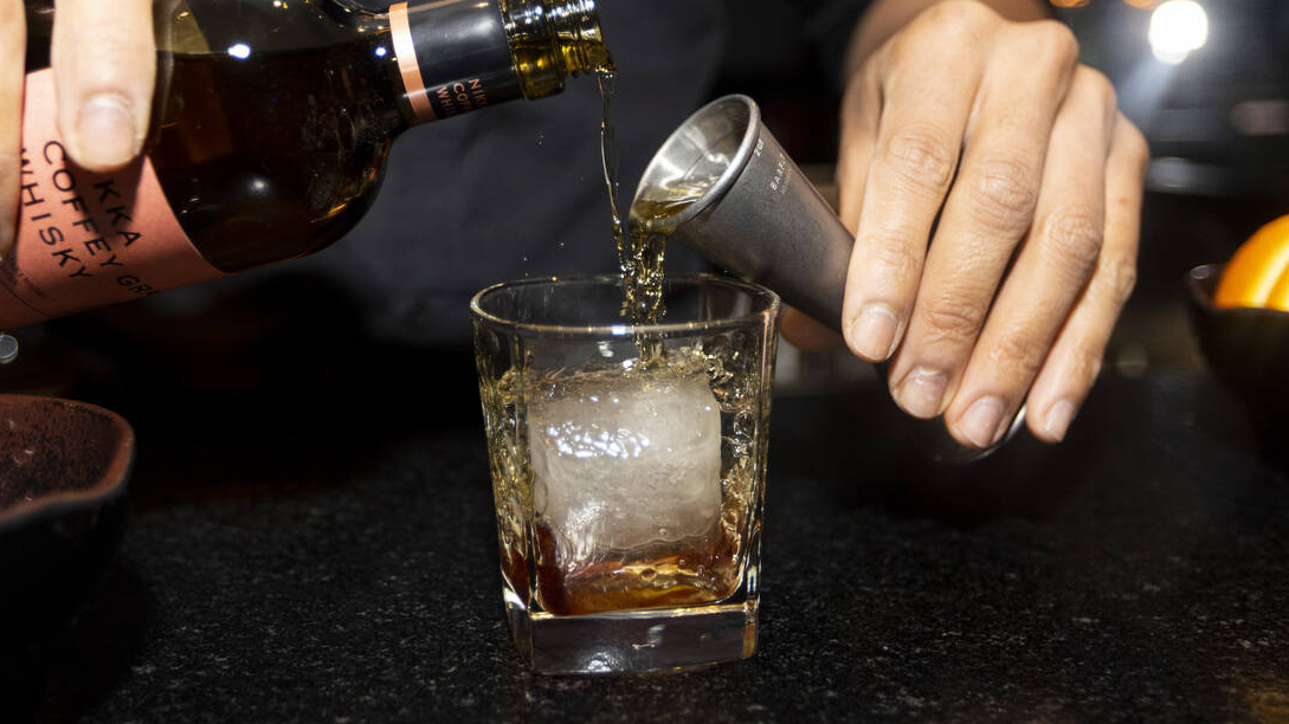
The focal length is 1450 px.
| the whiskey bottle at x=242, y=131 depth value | 38.8 centimeters |
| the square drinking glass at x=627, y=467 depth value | 33.9 centimeters |
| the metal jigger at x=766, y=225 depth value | 36.2 centimeters |
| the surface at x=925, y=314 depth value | 40.6 centimeters |
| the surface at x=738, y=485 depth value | 35.5 centimeters |
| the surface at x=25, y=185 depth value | 34.3 centimeters |
